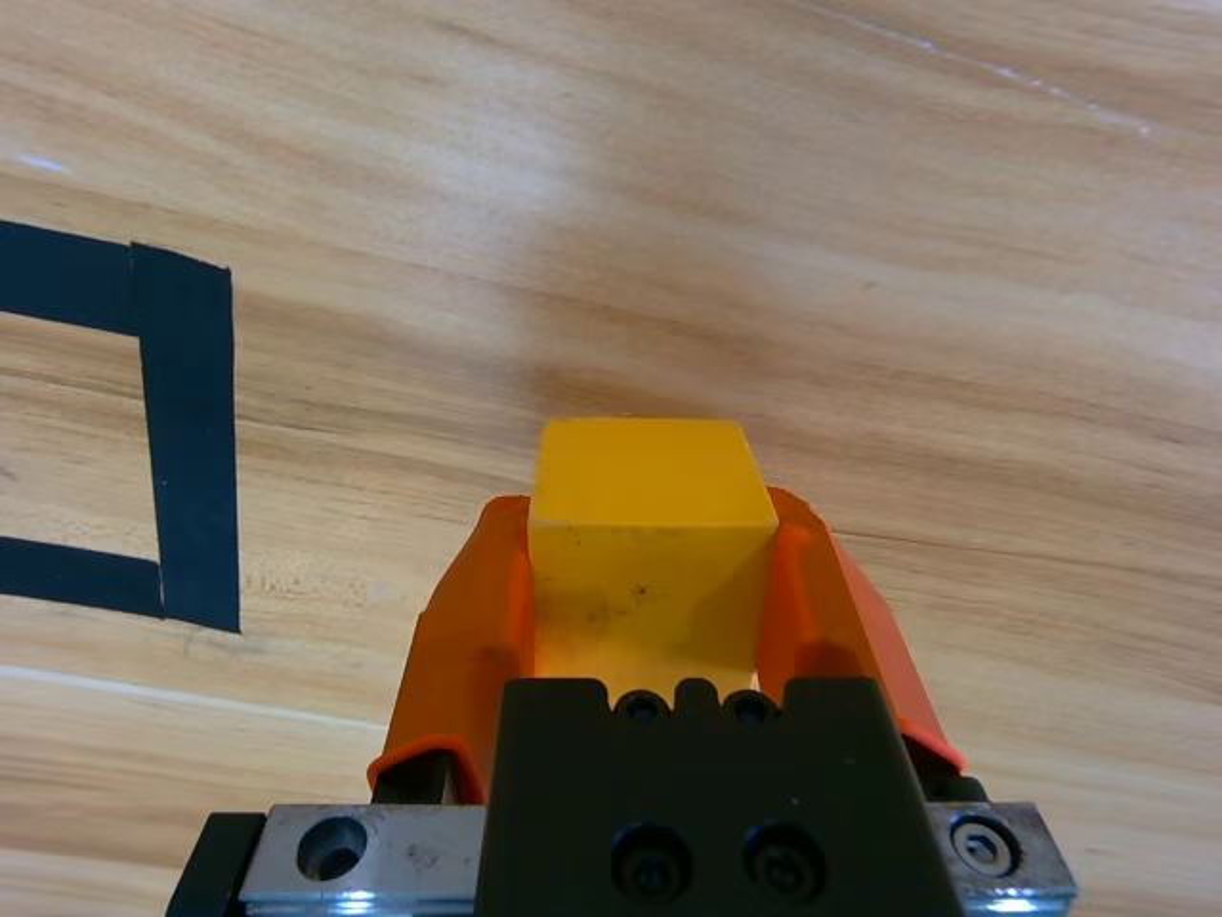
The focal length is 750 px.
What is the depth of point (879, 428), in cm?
17.0
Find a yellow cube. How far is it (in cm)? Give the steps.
Pixel: (652, 511)
Edges: (531, 559), (768, 559)
Apparent size = 768 - 531 = 237 px
Physical size ≈ 3.9 cm
Distance = focal length × physical size / apparent size = 750 × 3.9 / 237 = 12.3 cm
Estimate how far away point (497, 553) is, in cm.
12.3
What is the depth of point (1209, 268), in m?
0.15
